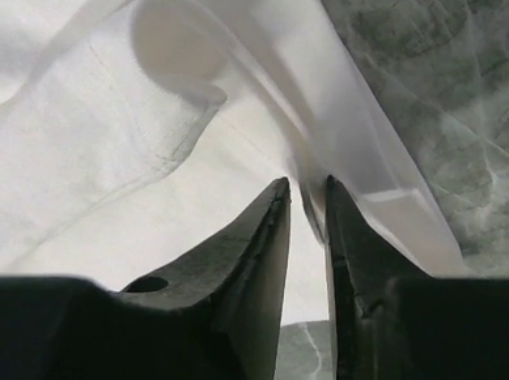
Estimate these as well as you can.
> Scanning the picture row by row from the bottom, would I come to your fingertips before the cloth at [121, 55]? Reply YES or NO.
YES
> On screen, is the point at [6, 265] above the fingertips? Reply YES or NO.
NO
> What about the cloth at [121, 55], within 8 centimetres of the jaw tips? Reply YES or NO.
YES
